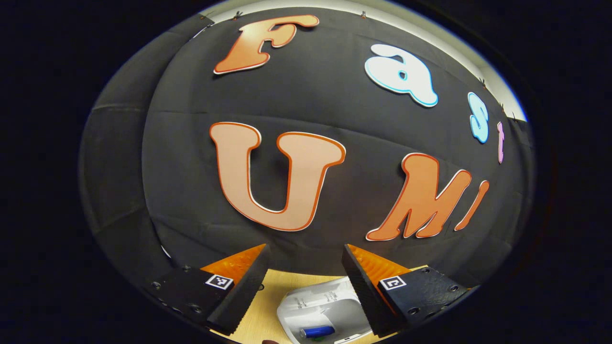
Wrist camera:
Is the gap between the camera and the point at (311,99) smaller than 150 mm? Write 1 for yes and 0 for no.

0

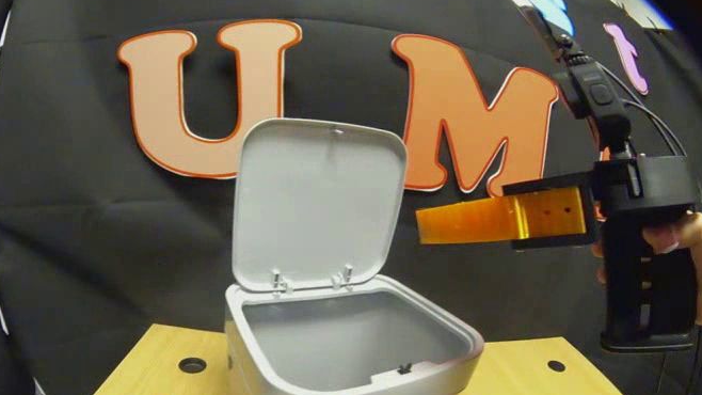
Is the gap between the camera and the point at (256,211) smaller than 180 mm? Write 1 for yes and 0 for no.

0

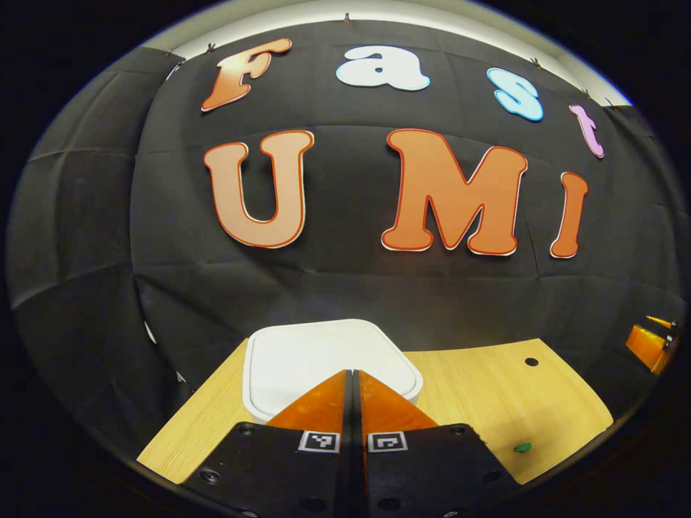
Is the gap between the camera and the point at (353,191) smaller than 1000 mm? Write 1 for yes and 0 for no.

1

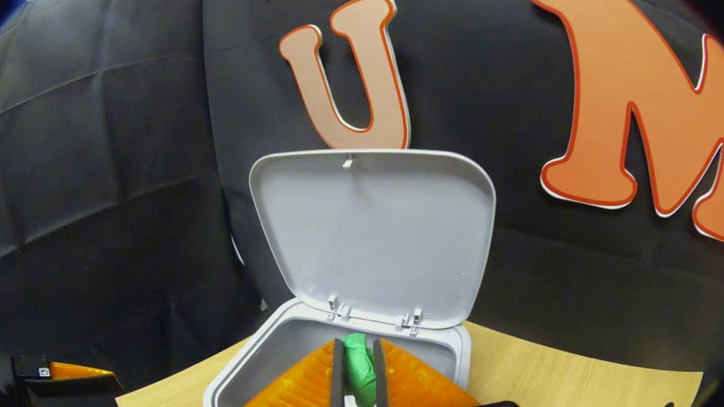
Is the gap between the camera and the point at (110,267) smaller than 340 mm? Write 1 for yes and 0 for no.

0

